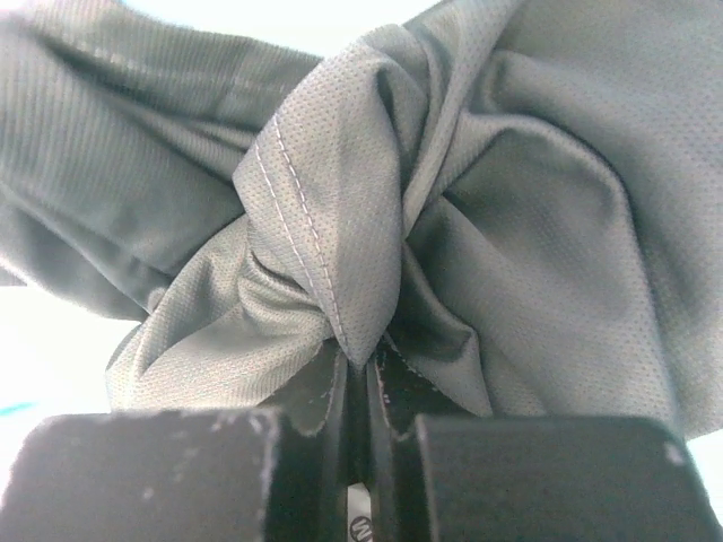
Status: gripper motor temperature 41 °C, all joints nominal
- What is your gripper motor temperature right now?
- My gripper motor is at 41 °C.
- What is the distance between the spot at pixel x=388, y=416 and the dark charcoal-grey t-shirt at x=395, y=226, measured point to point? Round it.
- 5 centimeters.
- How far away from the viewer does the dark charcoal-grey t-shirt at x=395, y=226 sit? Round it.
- 11 centimeters.
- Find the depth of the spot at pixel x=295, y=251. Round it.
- 11 centimeters.
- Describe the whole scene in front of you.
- My two dark gripper fingers are closed on a piece of grey, finely textured fabric, which is bunched up and folded around them. A double line of stitching runs along one fold, and a small white label with a letter M shows between the fingers. The background is very bright and mostly white.
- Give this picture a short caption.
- Gripper pinching bunched grey fabric
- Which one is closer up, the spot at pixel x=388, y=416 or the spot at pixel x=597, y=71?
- The spot at pixel x=388, y=416.
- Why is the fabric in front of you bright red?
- It isn't red; it's grey.
